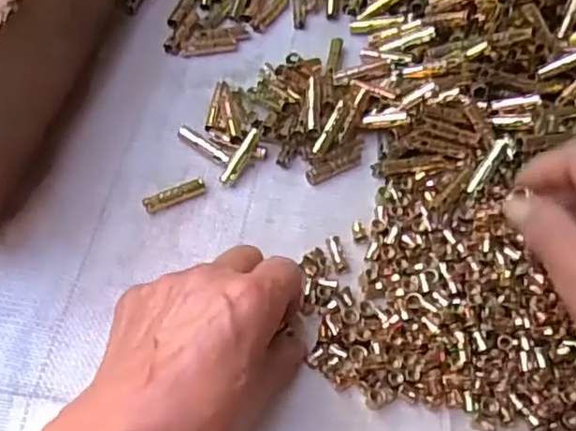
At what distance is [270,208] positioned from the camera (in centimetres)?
38.6

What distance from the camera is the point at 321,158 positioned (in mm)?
399

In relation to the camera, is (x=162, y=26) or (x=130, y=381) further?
(x=162, y=26)

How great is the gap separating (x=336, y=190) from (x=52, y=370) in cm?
20.2

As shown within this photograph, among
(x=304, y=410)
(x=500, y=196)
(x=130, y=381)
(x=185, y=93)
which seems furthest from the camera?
(x=185, y=93)

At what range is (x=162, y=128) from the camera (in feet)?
1.350

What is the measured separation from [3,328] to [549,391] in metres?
0.293

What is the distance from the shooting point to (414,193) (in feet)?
1.297

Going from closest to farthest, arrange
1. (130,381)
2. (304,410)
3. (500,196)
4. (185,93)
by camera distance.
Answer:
(130,381) < (304,410) < (500,196) < (185,93)

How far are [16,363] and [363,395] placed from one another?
0.605 feet

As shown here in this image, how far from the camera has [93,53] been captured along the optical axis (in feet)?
1.423

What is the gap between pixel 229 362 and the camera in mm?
253

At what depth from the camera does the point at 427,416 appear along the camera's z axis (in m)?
0.324

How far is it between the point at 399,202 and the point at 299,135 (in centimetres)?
7.7

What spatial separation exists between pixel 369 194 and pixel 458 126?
72 millimetres

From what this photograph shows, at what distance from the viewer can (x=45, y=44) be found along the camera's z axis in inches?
14.01

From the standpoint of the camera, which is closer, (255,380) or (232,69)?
(255,380)

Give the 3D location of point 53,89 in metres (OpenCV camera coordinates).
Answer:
(-0.147, -0.079, 0.387)

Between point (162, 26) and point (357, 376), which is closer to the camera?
point (357, 376)

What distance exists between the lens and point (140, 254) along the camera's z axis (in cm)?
35.7

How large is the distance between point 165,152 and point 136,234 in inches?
2.54

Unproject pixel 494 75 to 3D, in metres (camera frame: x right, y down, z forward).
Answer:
(0.131, -0.089, 0.409)

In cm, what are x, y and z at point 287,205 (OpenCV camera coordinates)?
(-0.1, -0.6, 38.9)
